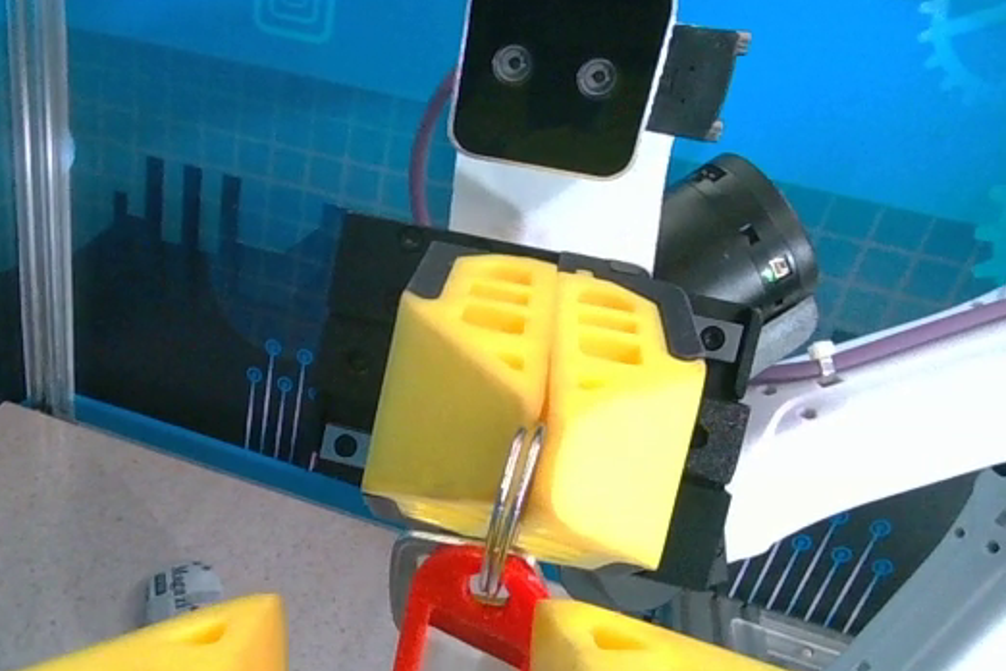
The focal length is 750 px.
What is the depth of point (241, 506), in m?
0.755
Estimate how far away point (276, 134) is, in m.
0.705
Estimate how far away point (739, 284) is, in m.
0.229
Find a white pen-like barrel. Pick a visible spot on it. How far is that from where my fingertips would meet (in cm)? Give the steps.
Where the fingertips would meet: at (407, 639), depth ≈ 9.3 cm
White pen-like barrel: at (180, 587), depth ≈ 59.7 cm
Ahead = object depth − fingertip depth = 59.7 − 9.3 = 50.4 cm
Right of the fingertips ≈ -17.4 cm
Down from the fingertips ≈ 14.4 cm
Distance = √(ahead² + right² + down²) = √(50.4² + (-17.4)² + 14.4²) = 55.2 cm
